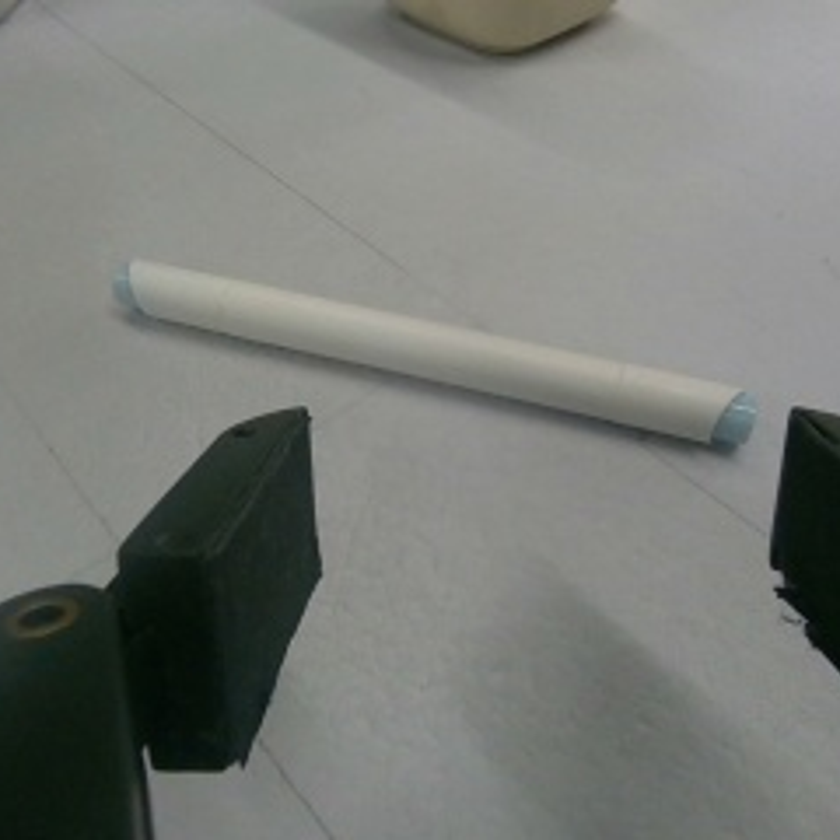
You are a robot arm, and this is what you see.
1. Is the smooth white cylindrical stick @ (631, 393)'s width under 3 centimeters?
Yes
